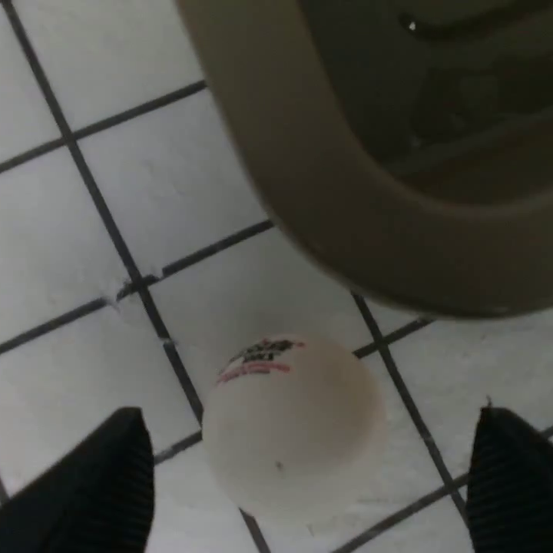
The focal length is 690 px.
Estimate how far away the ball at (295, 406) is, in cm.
14.0
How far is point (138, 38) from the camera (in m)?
0.179
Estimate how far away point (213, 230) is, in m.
0.175
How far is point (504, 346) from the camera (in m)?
0.181
